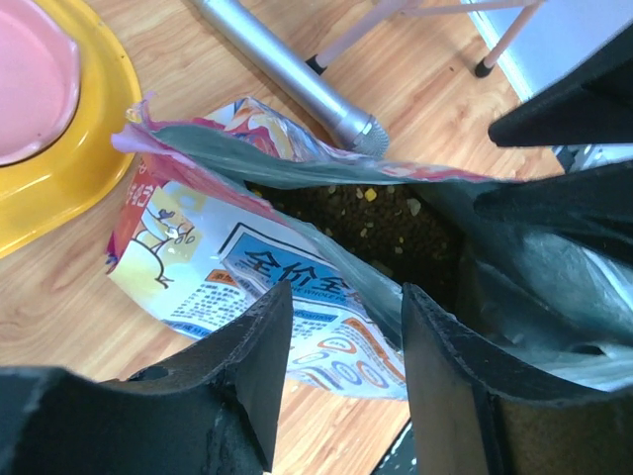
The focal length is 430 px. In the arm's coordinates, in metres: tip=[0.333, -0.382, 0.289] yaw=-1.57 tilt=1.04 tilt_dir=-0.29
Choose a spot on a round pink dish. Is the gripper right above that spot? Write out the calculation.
Round pink dish: pixel (0, 53)
Spot straight below the gripper: (213, 280)
Error right in the picture ≈ -0.159 m
Error up in the picture ≈ 0.159 m
Picture right, in the arm's axes = (cos(yaw), sin(yaw)) = (cos(-1.57), sin(-1.57)) = (0.001, -1.000)
Picture up, in the arm's axes = (-sin(yaw), cos(yaw)) = (1.000, 0.001)
Move = error right * picture right + error up * picture up = -0.159 * (0.001, -1.000) + 0.159 * (1.000, 0.001) = (0.159, 0.159) m
Goal = tip + move = (0.333, -0.382) + (0.159, 0.159) = (0.492, -0.223) m
Length of the move = sqrt(0.159^2 + 0.159^2) = 0.225 m
Lined up (within 0.02 m)? 0.225 >= 0.02, so no
